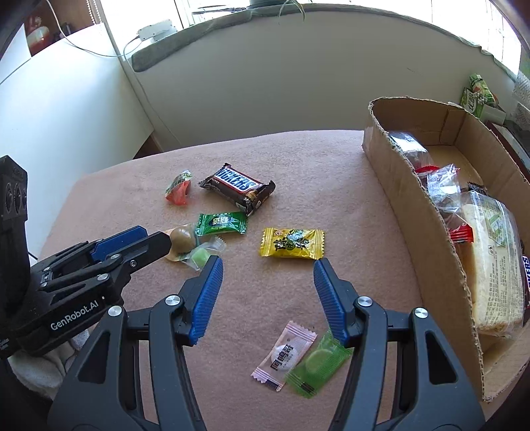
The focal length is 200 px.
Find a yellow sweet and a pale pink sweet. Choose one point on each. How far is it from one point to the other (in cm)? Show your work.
Yellow sweet: pixel (291, 242), depth ~ 15.0 cm
Pale pink sweet: pixel (284, 355), depth ~ 10.8 cm
Difference in the image plane ~ 7.0 cm
Depth difference = 15.0 - 10.8 = 4.2 cm
Total distance = sqrt(difference in the image plane**2 + depth difference**2) = sqrt(7.0**2 + 4.2**2) = 8.2 cm
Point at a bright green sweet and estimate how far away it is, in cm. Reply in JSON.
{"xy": [317, 363], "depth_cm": 9.9}
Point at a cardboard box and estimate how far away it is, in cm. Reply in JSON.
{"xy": [430, 239], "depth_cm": 9.1}
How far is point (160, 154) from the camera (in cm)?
28.5
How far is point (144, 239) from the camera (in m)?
0.12
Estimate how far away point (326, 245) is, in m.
0.15
